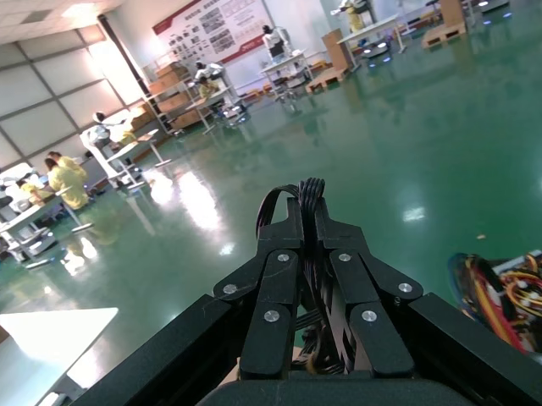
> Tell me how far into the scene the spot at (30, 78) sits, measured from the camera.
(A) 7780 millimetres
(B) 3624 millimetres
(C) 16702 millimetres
A
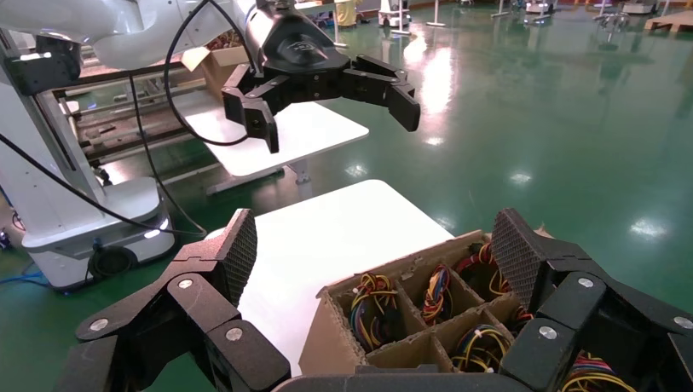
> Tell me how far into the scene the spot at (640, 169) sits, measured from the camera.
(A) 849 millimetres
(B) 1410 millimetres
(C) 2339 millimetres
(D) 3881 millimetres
C
